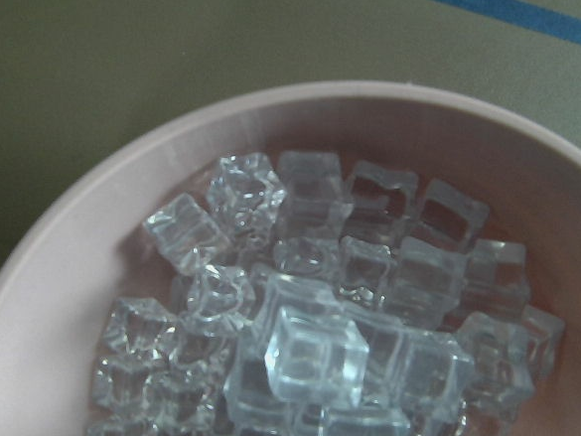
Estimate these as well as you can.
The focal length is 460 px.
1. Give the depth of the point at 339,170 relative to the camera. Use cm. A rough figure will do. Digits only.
15
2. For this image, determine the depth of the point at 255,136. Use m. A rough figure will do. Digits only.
0.13
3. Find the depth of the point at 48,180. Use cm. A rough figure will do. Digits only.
20
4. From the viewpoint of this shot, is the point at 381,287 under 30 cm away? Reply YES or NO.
YES
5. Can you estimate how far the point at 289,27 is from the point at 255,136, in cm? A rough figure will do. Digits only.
9
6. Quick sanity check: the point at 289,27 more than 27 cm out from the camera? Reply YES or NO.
NO
